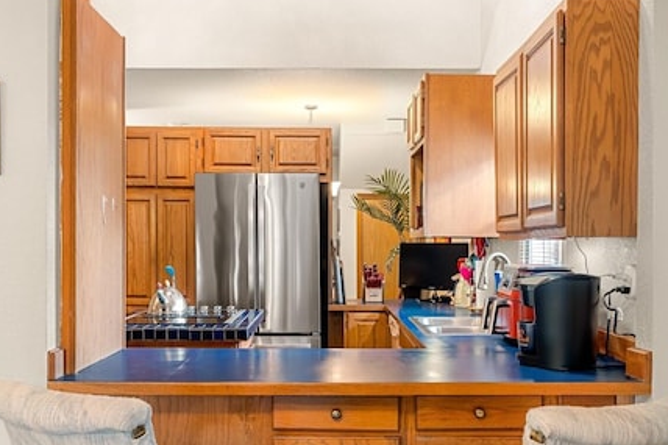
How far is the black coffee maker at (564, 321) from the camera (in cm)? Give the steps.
Opposite edges: (559, 273), (559, 371)
Physical span ≈ 31.5 cm
Apparent span = 371 - 273 = 98 px
Focal length ≈ 690 px
Distance from the camera = focal length * physical span / apparent span = 690 * 31.5 / 98 = 221.8 cm
